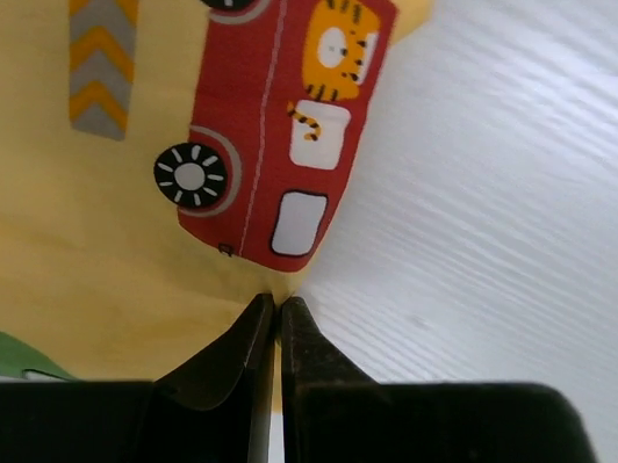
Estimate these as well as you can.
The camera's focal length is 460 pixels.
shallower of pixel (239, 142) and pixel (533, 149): pixel (239, 142)
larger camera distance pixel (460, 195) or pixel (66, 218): pixel (460, 195)
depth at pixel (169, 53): 11 cm
